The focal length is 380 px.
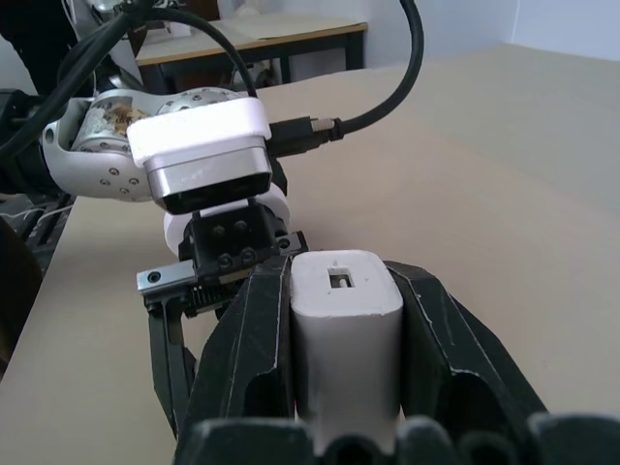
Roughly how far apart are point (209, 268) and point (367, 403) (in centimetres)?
11.0

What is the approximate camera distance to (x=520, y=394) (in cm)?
5.9

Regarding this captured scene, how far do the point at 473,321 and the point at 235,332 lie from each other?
41 millimetres

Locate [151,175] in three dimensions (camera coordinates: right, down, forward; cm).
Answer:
(-5.4, -1.9, 13.3)

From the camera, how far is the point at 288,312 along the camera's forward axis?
0.232 ft

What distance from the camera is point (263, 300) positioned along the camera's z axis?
7.1 cm

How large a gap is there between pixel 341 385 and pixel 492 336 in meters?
0.029

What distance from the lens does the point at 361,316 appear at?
7.0 centimetres

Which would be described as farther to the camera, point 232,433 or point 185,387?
point 185,387

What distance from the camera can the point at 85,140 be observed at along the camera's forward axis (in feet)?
0.696

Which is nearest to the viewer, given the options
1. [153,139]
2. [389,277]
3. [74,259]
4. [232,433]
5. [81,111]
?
[232,433]

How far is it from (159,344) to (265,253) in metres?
0.059

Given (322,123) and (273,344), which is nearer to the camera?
(273,344)

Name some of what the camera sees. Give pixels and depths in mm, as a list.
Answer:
- white charger [346,325]: 70 mm

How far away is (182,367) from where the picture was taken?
150 millimetres

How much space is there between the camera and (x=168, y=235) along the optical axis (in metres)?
0.191

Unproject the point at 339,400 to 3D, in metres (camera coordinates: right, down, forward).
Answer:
(0.007, 0.034, 0.075)

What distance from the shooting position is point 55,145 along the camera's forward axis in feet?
0.701
